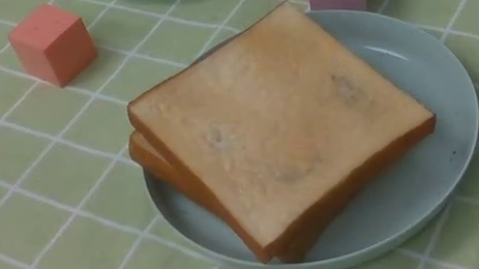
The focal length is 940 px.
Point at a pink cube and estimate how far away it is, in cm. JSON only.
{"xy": [52, 43], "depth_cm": 59.4}
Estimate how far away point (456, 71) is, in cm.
52.3
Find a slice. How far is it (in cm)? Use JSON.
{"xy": [277, 121], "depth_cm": 48.2}
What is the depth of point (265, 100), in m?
0.491
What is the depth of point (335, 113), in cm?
48.3
